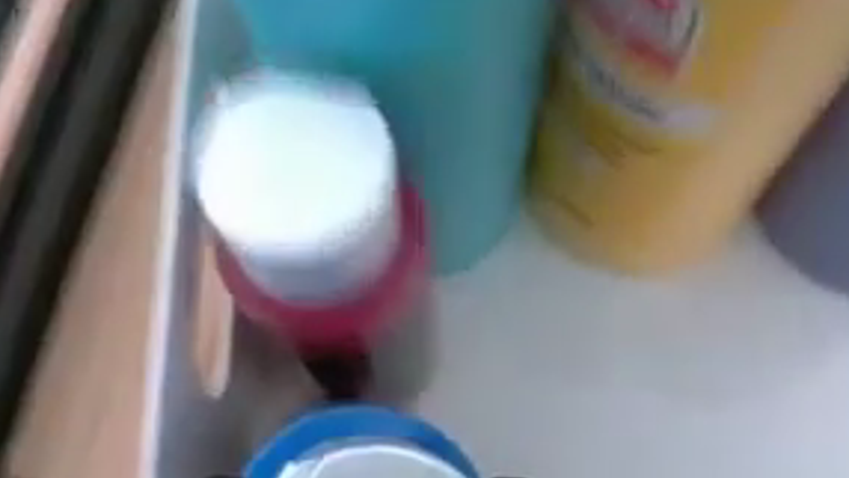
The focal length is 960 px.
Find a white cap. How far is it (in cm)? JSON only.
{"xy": [292, 149], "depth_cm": 11.0}
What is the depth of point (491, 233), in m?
0.201
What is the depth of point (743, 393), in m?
0.197
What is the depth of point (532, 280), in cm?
20.9
